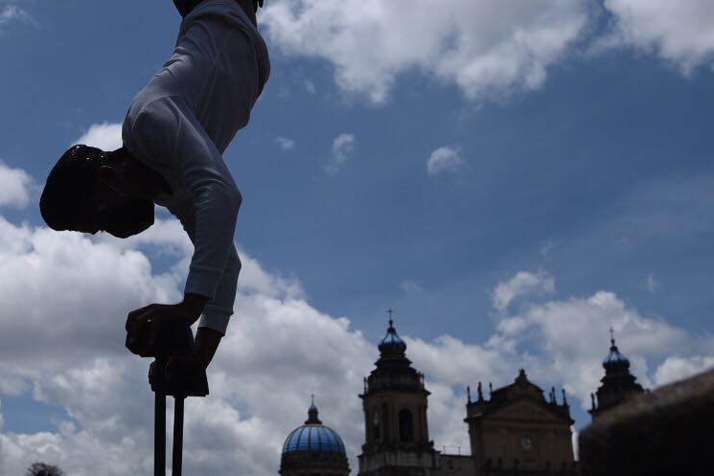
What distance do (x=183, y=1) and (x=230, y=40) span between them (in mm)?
282

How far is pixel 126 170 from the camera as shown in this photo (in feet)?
9.37

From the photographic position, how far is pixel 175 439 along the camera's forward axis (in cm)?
269

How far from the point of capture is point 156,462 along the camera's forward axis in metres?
2.73

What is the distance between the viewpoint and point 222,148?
10.4 ft

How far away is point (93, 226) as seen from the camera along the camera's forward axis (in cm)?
297

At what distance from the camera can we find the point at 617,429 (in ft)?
4.39

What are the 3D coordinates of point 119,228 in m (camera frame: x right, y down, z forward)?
(-0.70, -0.03, 2.96)

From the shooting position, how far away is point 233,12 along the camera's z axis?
3040mm

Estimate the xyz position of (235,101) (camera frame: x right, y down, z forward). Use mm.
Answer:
(-372, -416, 3055)

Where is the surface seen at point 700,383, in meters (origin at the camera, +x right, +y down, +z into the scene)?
(0.38, 0.16, 1.25)

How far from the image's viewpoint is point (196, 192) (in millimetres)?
2654

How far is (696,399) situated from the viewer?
4.01 ft
